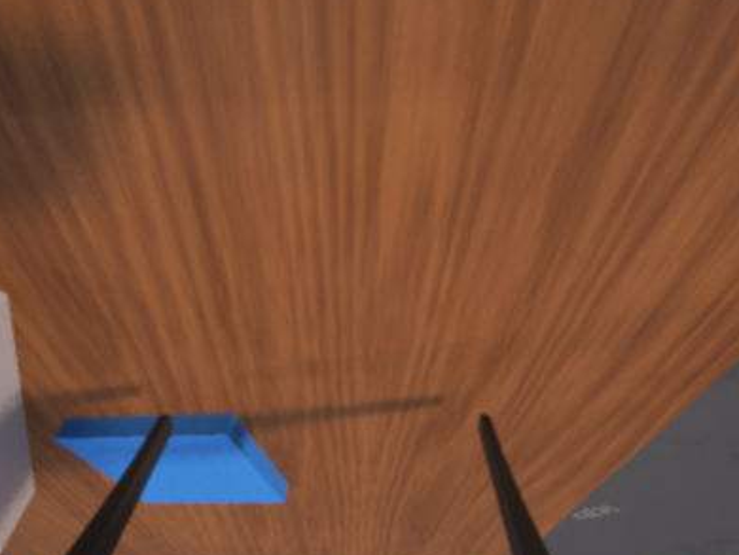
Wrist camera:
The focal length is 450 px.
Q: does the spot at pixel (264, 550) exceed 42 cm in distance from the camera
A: No
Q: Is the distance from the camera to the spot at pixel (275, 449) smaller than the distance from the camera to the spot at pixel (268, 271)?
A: No
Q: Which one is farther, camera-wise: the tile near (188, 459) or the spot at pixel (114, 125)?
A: tile near (188, 459)
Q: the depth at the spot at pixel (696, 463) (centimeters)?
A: 13.9
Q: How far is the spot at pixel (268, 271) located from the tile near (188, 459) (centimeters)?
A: 8.5
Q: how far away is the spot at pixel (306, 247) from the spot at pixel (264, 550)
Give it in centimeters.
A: 21.6
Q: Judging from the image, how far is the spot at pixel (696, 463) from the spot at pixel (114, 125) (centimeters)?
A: 17.3
